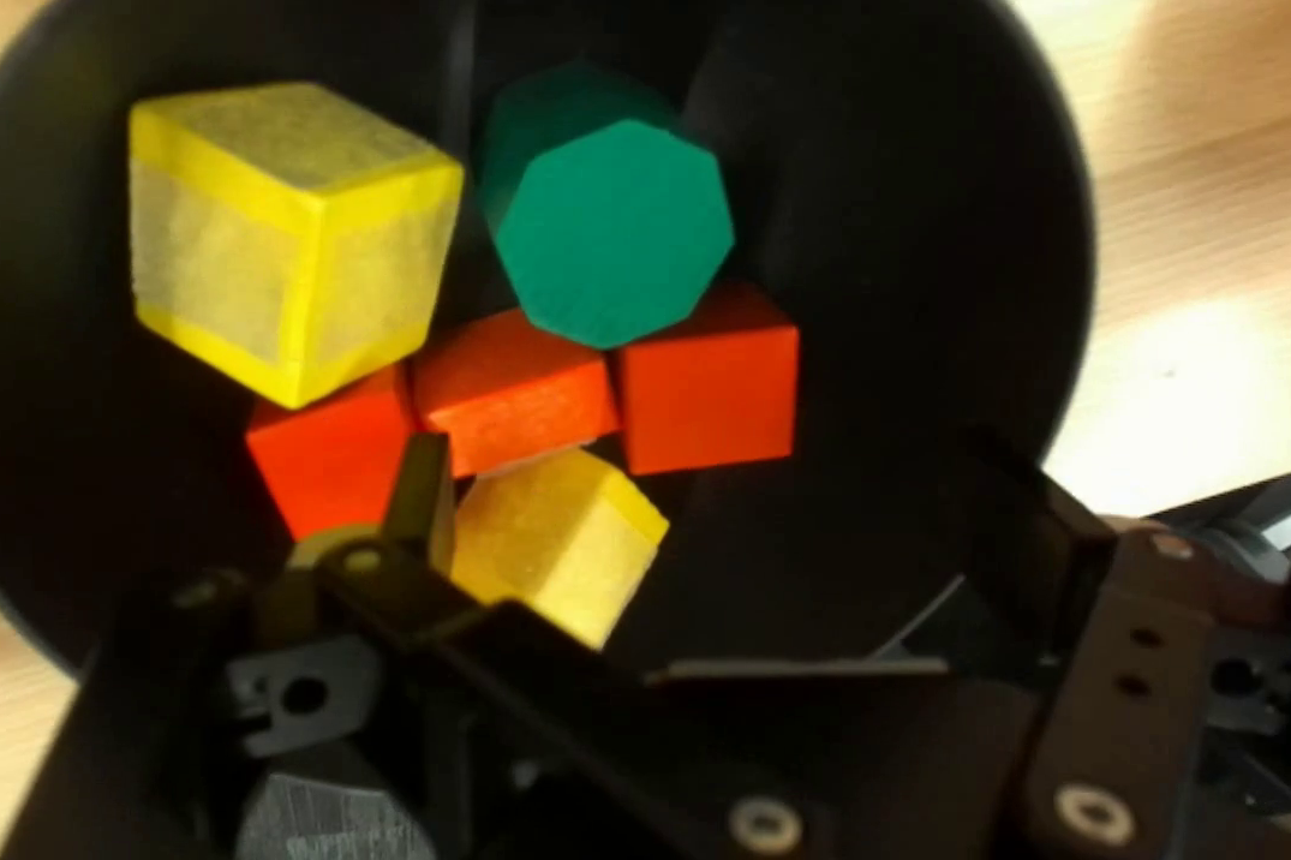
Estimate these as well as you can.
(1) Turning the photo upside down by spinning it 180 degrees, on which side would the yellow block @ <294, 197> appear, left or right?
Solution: right
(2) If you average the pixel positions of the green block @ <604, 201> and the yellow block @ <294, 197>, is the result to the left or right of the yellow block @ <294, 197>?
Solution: right
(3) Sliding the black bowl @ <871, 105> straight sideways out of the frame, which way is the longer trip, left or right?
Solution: left
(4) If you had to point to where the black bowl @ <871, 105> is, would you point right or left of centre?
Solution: right
